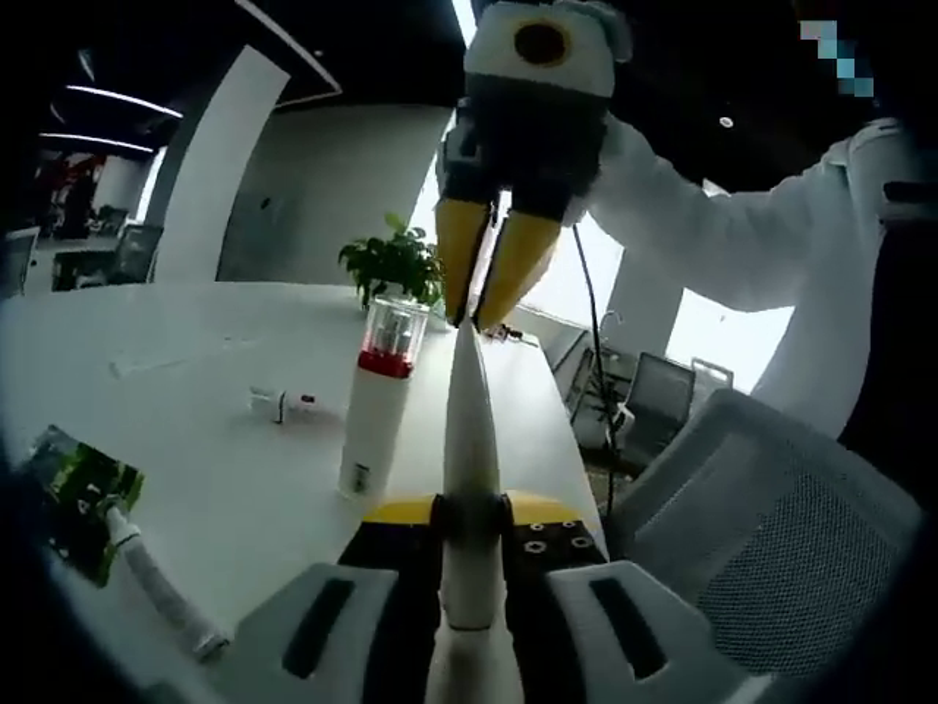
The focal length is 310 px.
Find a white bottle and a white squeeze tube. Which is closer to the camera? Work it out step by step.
White bottle: pixel (373, 404), depth ≈ 19.7 cm
White squeeze tube: pixel (471, 418), depth ≈ 11.3 cm
Depths: 11.3 < 19.7
Closer: white squeeze tube
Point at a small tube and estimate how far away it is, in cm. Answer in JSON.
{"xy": [286, 399], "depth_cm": 27.7}
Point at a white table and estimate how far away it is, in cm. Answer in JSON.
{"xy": [220, 440], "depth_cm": 20.5}
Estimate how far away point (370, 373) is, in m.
0.193
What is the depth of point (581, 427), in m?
2.122
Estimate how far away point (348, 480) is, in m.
0.211
